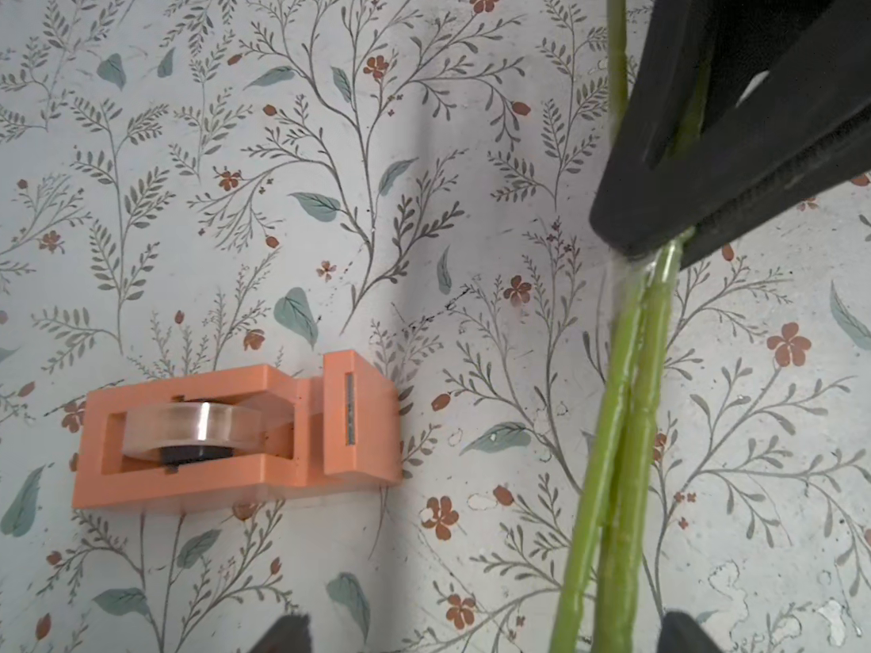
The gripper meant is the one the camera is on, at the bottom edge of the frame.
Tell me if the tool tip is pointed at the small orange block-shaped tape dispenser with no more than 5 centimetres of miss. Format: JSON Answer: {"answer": false}
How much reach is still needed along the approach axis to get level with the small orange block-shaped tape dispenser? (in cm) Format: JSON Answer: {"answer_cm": 9.8}
